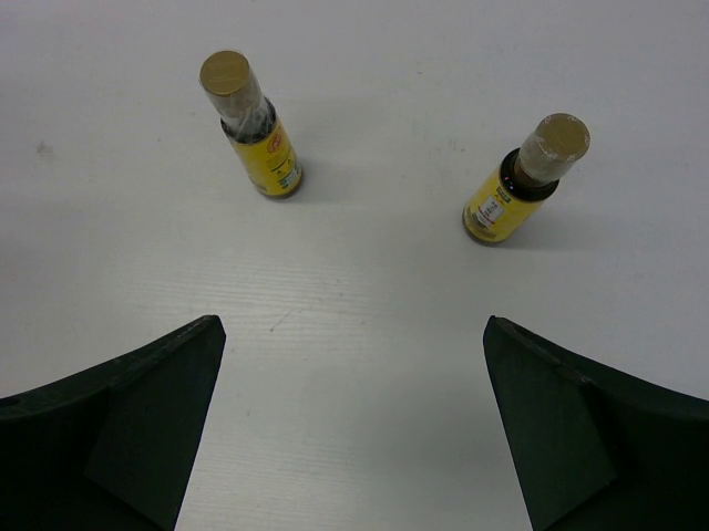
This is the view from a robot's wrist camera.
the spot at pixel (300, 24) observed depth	41.1 cm.
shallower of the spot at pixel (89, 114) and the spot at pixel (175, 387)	The spot at pixel (175, 387).
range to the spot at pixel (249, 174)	33.0 cm.
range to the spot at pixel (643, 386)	8.3 cm.
